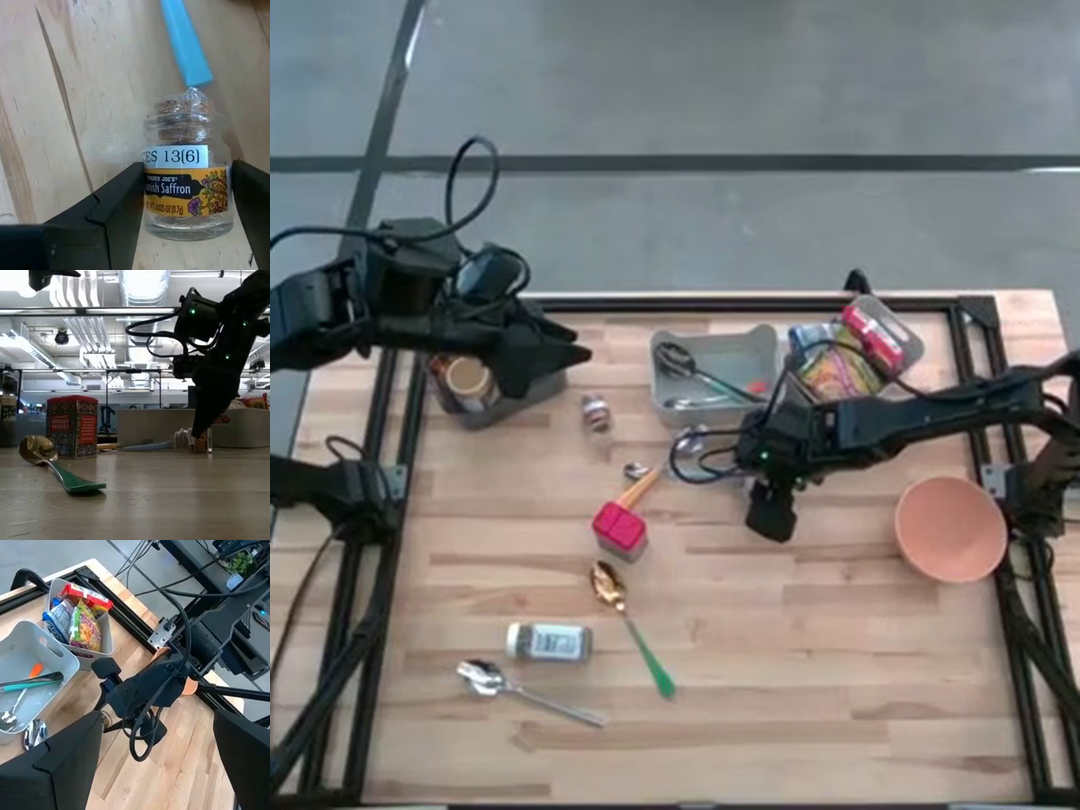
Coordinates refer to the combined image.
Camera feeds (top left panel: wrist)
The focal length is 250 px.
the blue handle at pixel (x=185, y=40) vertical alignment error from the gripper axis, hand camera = Up: 56 millimeters.
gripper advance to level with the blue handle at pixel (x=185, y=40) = 34 millimeters.
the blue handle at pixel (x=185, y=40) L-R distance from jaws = Left: 3 millimeters.
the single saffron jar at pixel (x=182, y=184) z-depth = 93 millimeters.
